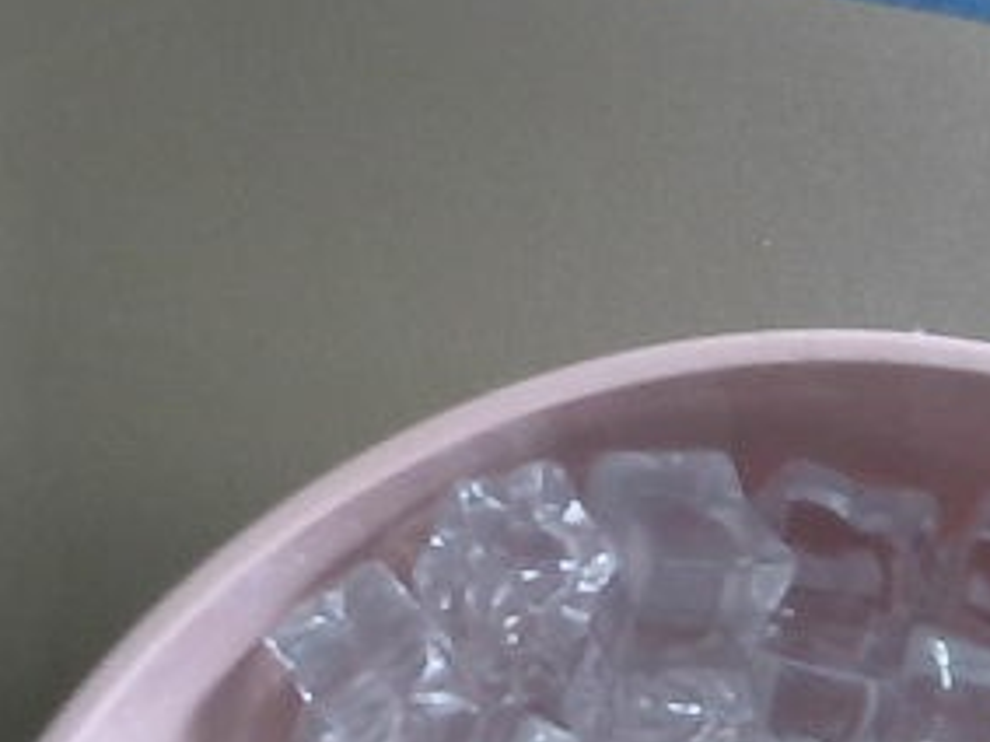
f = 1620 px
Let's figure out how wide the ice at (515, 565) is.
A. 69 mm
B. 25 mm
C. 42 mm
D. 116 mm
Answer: B.
